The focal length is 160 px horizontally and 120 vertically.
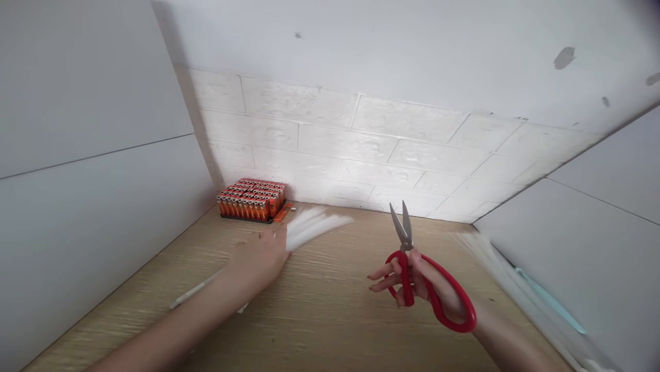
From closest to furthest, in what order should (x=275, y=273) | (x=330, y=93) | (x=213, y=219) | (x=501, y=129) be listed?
(x=275, y=273)
(x=330, y=93)
(x=501, y=129)
(x=213, y=219)

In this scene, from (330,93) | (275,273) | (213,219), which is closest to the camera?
(275,273)

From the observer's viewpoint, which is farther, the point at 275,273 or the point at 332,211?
the point at 332,211

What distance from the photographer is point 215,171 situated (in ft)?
1.388

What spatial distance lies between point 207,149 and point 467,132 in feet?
1.824

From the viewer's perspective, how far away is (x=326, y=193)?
0.448 metres

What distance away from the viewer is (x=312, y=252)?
32.7 cm

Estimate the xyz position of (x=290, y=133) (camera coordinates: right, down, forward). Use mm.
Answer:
(-88, -144, 333)

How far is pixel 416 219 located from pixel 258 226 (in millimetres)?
434

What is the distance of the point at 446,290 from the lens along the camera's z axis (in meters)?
0.179

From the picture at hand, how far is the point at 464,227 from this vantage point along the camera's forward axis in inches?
18.13

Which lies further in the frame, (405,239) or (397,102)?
(397,102)

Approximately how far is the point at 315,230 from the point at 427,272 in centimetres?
23.1

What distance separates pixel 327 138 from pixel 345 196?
209 mm

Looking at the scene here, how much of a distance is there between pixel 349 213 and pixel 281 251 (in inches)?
9.23

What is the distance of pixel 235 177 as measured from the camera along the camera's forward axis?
42.8cm

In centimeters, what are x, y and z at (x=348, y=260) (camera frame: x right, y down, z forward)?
(2.8, 19.3, 31.9)

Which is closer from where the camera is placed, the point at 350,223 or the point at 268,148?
the point at 268,148

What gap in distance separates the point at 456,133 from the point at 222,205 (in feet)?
1.711

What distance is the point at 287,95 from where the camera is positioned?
0.927ft

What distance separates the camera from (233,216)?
1.237ft

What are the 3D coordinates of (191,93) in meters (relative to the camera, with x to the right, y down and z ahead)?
(-0.254, -0.220, 0.290)

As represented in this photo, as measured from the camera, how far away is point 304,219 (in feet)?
1.260
